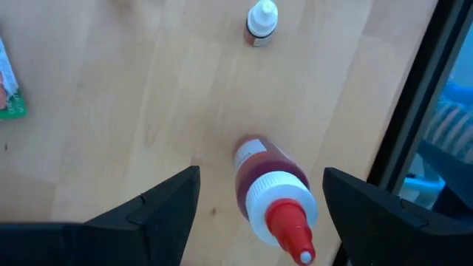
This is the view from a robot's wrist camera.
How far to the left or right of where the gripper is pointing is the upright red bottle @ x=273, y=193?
0.3 centimetres to the right
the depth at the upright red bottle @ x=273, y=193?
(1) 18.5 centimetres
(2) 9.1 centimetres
2
